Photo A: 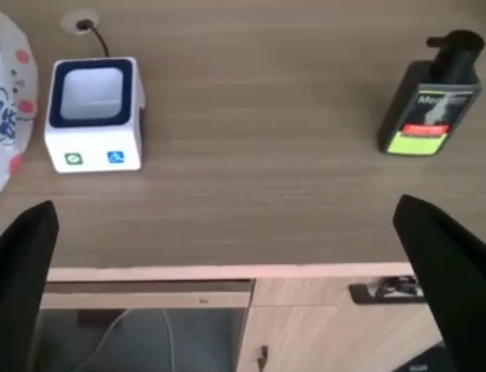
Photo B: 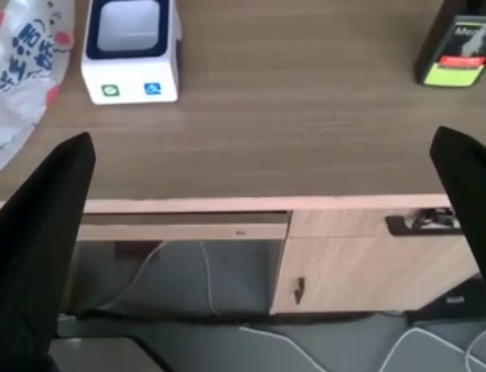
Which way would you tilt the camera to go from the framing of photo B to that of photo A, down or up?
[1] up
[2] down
[1] up
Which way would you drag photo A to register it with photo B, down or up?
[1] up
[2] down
[1] up
